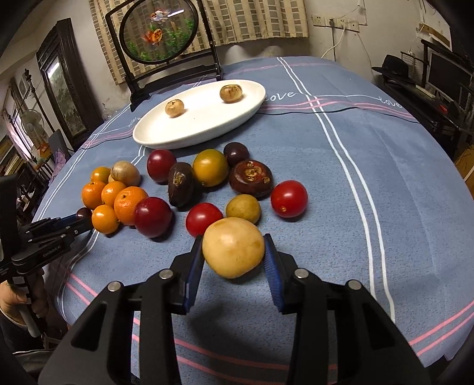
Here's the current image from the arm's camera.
Carrying the white plate at (206, 118) to the pale yellow round fruit at (124, 171) means a horizontal move to the left in the frame.
Compared with the smooth tan round fruit at (233, 242), the pale yellow round fruit at (124, 171) sits to the left in the photo.
In this shot, the vertical image direction of the red tomato at (288, 198) with respect to the white plate at (206, 118) is down.
Relative to the smooth tan round fruit at (233, 242), the red tomato at (288, 198) is, in the camera's directions, 0.042 meters right, 0.022 meters up and 0.040 meters forward.
